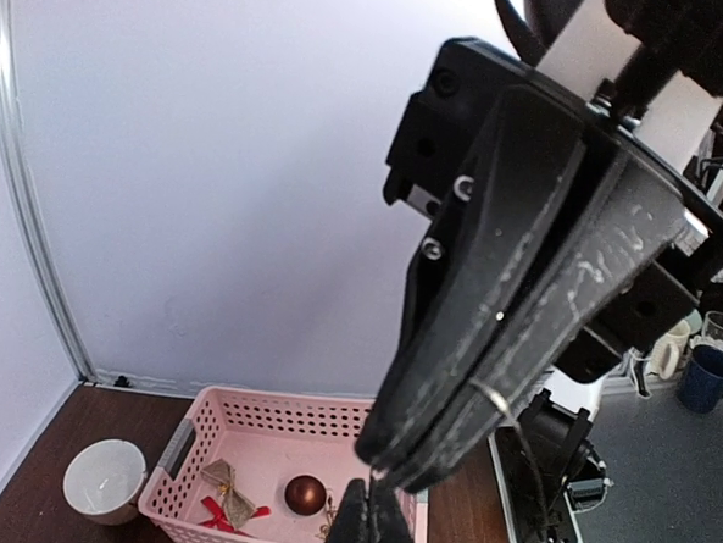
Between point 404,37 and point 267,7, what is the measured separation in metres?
0.167

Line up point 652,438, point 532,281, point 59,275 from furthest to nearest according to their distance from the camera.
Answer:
point 59,275
point 652,438
point 532,281

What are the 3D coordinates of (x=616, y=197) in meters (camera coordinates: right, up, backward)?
(0.049, 0.015, -0.068)

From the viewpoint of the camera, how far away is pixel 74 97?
45.8cm

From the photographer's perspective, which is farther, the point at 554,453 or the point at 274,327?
the point at 274,327

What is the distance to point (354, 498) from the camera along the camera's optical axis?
0.258ft

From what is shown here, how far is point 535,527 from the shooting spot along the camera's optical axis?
1.237 feet

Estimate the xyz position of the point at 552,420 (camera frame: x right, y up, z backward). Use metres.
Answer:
(0.190, -0.146, -0.359)

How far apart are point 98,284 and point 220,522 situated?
0.434 meters

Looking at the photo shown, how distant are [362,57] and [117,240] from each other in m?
0.442

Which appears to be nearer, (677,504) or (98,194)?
(677,504)

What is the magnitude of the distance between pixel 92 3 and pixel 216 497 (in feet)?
2.221

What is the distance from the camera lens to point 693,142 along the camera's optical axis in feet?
0.274

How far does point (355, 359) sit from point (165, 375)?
0.354m

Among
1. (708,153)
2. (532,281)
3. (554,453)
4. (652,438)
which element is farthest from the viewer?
(652,438)

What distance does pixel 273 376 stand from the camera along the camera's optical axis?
656mm

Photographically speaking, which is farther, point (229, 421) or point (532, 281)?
point (229, 421)

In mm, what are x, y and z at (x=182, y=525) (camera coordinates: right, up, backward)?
(-177, -247, -324)

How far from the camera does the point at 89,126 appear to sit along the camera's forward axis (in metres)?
0.478

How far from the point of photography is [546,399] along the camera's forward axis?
1.213 ft

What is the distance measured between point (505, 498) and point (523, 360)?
0.482m

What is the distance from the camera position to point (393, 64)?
0.441 metres

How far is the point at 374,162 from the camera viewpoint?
1.625 feet
